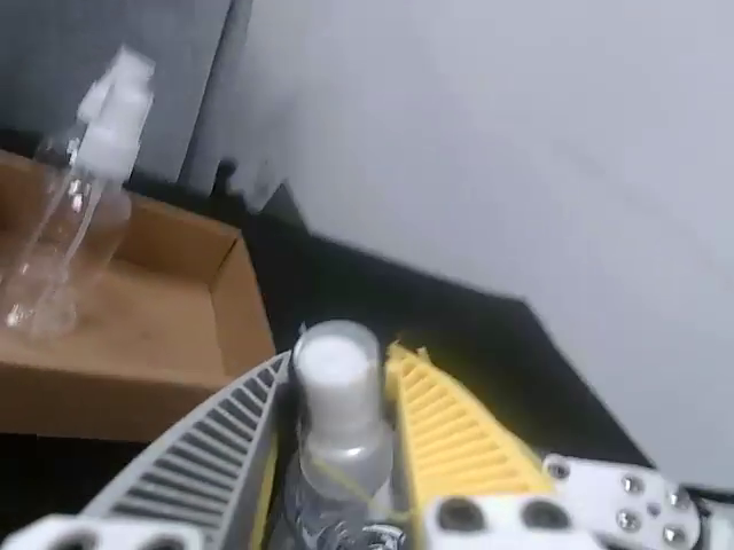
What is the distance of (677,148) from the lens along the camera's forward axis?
2.232ft

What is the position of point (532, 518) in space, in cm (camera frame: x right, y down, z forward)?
(2.6, 3.6, 7.5)

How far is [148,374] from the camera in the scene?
241 mm

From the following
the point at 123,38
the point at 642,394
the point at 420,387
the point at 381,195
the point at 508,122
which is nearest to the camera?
the point at 420,387

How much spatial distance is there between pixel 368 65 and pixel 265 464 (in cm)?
122.7

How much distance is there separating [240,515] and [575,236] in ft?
2.511

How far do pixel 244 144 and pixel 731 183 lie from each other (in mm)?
1166

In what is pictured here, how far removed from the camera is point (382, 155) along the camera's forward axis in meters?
1.100

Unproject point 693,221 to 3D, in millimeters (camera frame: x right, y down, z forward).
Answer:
(422, -59, 650)

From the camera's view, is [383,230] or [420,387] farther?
[383,230]

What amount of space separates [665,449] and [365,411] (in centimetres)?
65.6

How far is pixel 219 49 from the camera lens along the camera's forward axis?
0.584m

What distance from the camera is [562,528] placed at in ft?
0.240

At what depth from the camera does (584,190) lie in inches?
30.04

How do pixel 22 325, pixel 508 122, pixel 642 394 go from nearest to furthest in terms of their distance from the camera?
1. pixel 22 325
2. pixel 642 394
3. pixel 508 122

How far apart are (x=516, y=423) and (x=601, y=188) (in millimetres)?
404

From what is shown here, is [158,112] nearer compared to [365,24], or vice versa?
[158,112]

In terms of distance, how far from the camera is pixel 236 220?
1.617ft

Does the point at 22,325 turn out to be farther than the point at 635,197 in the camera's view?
No

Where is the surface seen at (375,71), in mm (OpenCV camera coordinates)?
(51, -450, 1190)

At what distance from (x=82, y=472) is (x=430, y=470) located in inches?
8.65

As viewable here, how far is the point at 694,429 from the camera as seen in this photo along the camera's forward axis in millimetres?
607

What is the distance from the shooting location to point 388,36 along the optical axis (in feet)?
3.901
